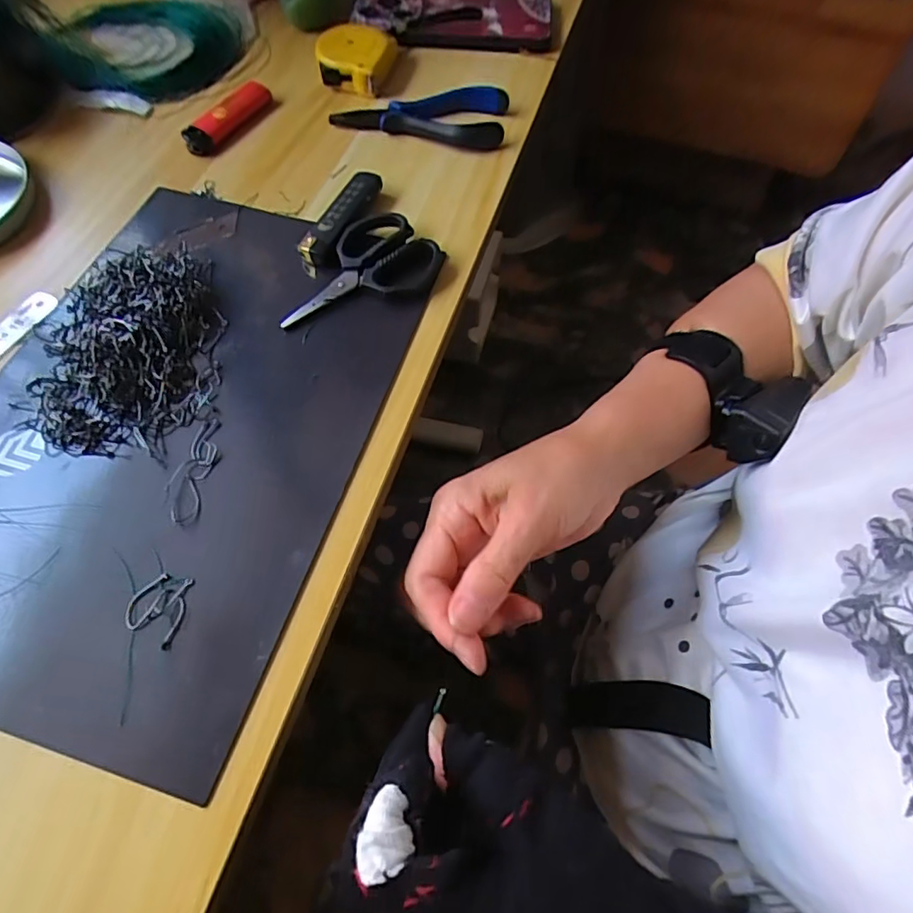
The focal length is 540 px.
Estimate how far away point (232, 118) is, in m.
0.374
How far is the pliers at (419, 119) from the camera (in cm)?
38.9
